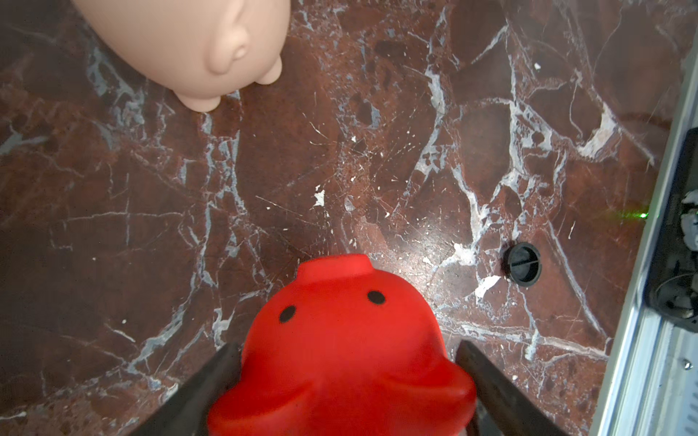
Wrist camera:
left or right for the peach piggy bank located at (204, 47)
left
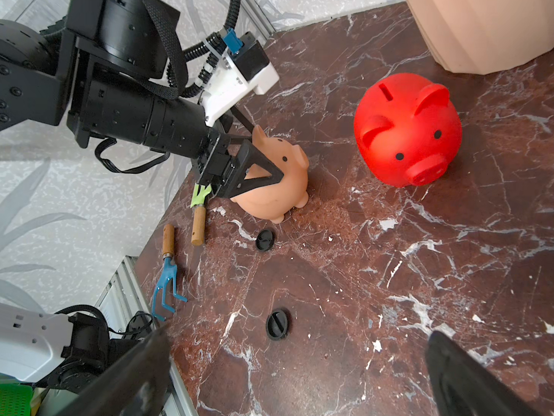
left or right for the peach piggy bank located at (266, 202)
left
